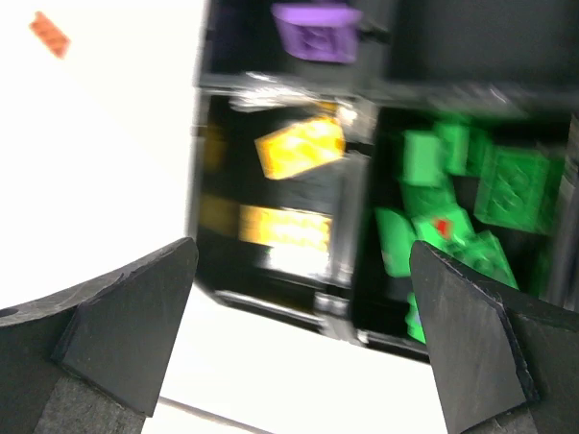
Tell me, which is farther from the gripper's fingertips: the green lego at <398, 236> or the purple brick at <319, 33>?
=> purple brick
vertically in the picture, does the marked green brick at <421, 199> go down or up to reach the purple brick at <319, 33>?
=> up
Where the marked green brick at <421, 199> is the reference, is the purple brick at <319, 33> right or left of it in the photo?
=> left
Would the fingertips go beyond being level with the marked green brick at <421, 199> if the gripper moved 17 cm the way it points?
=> yep
